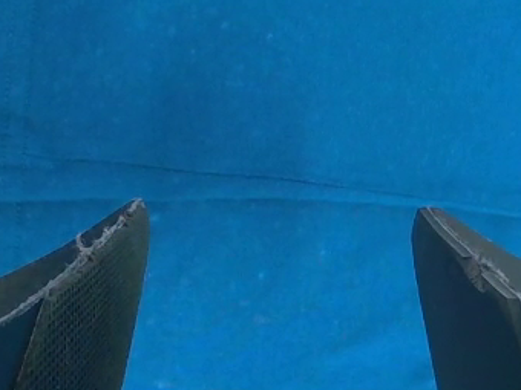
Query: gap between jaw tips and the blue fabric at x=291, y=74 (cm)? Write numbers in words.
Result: Ten centimetres.
